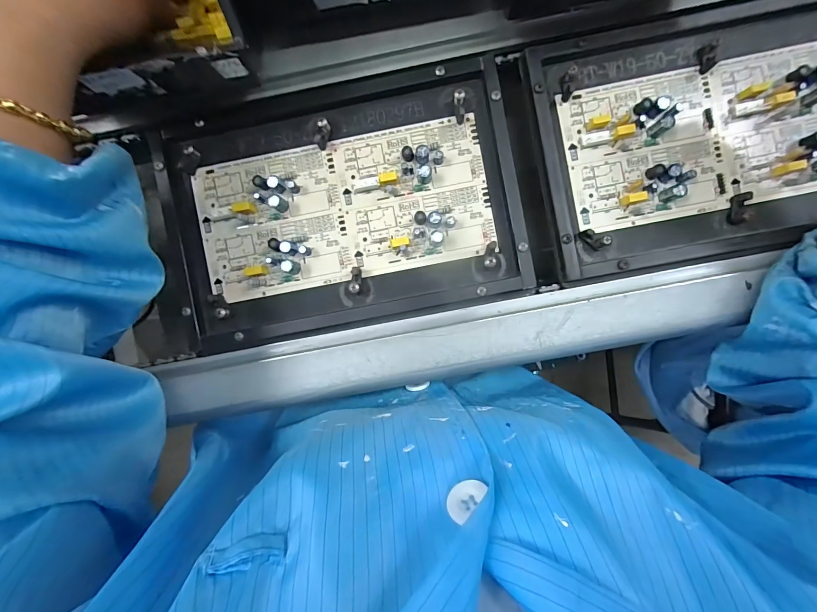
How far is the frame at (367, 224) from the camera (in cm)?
26.8
